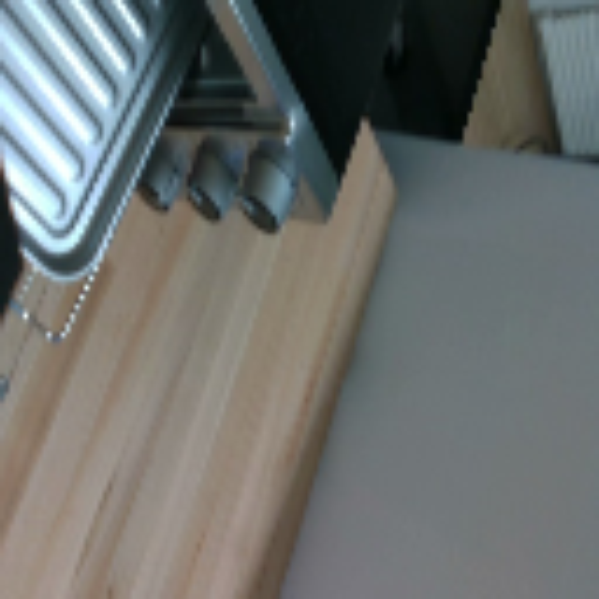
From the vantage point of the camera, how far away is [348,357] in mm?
762

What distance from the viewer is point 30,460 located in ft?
1.518

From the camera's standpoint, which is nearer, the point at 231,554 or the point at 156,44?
the point at 156,44

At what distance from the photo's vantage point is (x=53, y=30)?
35.9cm

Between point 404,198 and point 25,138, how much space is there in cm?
58.0

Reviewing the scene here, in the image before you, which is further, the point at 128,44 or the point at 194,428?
the point at 194,428

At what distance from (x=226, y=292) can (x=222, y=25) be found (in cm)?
30.0

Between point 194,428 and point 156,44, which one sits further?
point 194,428

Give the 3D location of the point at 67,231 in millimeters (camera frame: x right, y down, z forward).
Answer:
(-150, -32, 374)

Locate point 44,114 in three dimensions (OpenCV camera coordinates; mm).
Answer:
(-158, -85, 359)

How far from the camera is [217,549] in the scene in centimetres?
61.7

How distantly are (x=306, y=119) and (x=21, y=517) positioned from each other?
12.80 inches

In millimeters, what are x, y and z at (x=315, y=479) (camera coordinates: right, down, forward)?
(19, 169, 719)

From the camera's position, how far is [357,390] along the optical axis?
74.9cm

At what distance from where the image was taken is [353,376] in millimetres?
758

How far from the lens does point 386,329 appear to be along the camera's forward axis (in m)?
0.766

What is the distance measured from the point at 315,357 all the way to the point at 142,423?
241mm

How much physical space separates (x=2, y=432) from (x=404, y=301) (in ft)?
1.627

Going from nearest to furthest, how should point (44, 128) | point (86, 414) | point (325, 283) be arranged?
point (44, 128), point (86, 414), point (325, 283)

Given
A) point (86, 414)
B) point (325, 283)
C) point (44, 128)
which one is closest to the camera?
point (44, 128)

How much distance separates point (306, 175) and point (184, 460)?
301 millimetres

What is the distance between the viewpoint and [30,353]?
0.454m

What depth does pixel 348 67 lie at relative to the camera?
1.289 feet
